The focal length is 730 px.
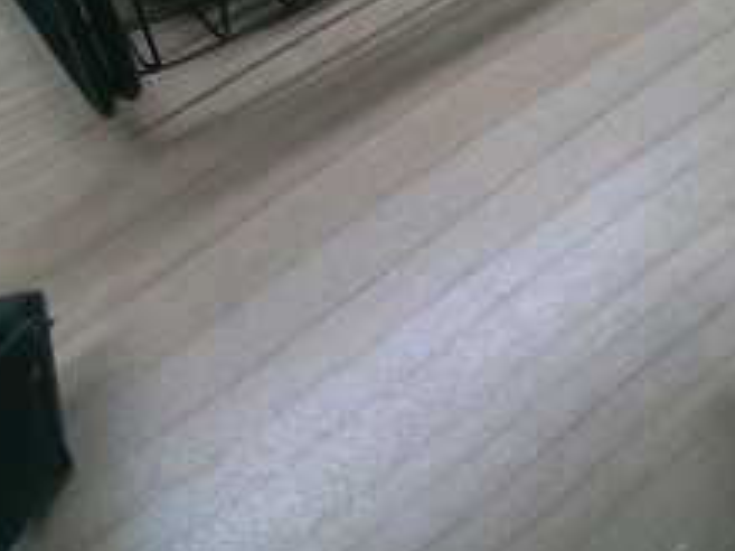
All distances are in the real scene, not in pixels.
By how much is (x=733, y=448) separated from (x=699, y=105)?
59 millimetres

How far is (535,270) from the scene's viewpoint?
0.365ft

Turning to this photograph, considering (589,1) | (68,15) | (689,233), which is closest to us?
(68,15)

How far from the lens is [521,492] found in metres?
0.097

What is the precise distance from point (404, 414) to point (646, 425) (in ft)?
0.108

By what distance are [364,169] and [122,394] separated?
0.051 metres

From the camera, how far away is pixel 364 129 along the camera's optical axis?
0.401 ft

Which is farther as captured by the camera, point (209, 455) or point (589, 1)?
point (589, 1)

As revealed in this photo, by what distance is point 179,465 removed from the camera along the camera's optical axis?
0.097 m

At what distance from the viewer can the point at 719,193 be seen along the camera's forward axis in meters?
0.118

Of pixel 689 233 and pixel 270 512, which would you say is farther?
pixel 689 233

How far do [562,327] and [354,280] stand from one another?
3.1 centimetres

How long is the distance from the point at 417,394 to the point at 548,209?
3.7cm

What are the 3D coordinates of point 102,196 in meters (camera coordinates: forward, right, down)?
(0.116, -0.043, -0.013)

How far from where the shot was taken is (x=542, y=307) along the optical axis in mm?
109

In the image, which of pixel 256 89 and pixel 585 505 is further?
pixel 256 89

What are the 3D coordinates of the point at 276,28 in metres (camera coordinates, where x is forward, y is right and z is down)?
(0.132, -0.017, -0.045)

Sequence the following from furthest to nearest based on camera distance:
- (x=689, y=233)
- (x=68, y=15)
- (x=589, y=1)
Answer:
(x=589, y=1) → (x=689, y=233) → (x=68, y=15)

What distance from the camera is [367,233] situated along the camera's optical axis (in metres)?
0.113

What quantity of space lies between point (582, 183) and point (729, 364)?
0.035 m

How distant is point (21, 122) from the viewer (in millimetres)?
122

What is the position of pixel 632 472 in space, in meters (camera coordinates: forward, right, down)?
(0.098, 0.035, 0.026)

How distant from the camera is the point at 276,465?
0.320 ft
